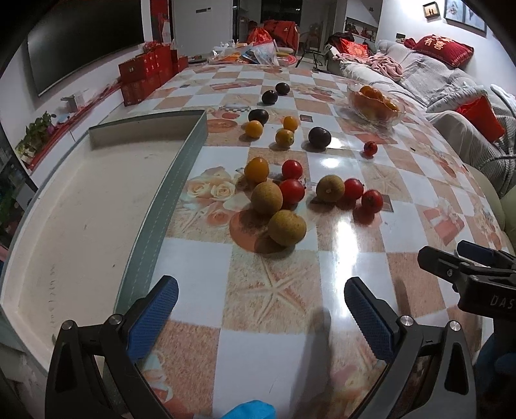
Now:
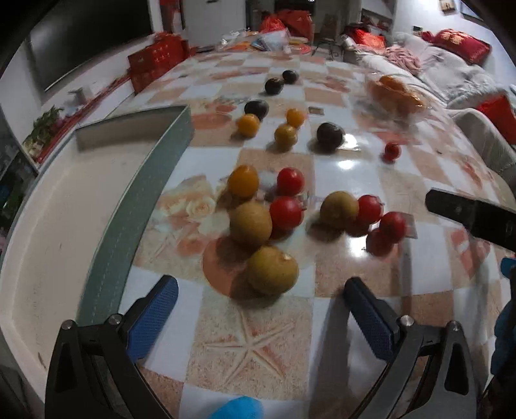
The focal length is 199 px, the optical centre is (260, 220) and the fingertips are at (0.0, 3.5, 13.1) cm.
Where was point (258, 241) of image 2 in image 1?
[273, 210]
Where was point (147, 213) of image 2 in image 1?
[176, 196]
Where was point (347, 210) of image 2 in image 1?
[337, 187]
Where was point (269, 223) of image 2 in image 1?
[281, 196]
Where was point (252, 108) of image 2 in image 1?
[255, 115]
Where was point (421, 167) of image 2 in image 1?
[397, 161]
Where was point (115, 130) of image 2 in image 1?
[133, 129]
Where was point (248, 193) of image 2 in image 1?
[261, 178]
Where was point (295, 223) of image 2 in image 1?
[299, 198]
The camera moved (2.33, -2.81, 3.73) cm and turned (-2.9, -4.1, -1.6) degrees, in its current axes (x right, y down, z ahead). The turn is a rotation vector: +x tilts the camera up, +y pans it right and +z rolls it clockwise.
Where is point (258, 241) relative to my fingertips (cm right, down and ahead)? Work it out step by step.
Same point in image 1: (273, 210)
Lens distortion: small
With the camera's turn undone = (273, 210) rotated by (2.9, 4.1, 1.6) degrees = (288, 200)
Parallax in y = 200 - 241 = -41 px
Pixels from centre = 200 - 220 = -20 px
Depth = (focal length * move down - pixels from centre * move ahead) / parallax = (199 * (-2.81) - (-20) * 3.73) / (-41) = (-559.19 - (-74.6)) / (-41) = -484.59 / (-41) = 11.8 cm
Right of the camera = (x - centre x) * depth / focal length = (258 - 260) * 11.8 / 199 = -0.1 cm
Down from the camera = (y - centre y) * depth / focal length = (241 - 220) * 11.8 / 199 = 1.2 cm
From the fingertips = (right, down, depth) - fingertips = (-0.1, 1.2, 11.8) - (0.0, 3.5, 13.1) = (-0.1, -2.3, -1.3) cm
Between the fingers? no
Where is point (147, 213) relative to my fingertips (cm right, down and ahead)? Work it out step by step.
Same point in image 1: (176, 196)
Lens distortion: too large to triangulate
Depth ~ 12.7 cm
Right of the camera ~ -8.1 cm
Down from the camera ~ -0.5 cm
From the fingertips = (right, down, depth) - fingertips = (-8.1, -0.5, 12.7) - (0.0, 3.5, 13.1) = (-8.1, -4.0, -0.4) cm
Between the fingers? no
